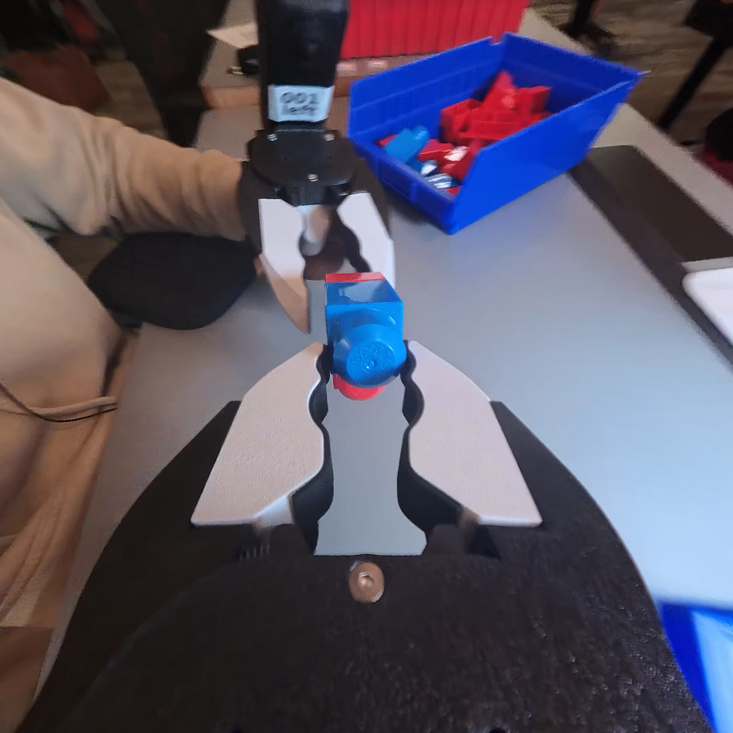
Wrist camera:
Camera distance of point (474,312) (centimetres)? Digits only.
32.5

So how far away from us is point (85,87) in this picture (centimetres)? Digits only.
248.6

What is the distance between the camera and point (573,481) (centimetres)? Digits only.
7.0

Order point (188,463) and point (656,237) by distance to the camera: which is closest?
point (188,463)

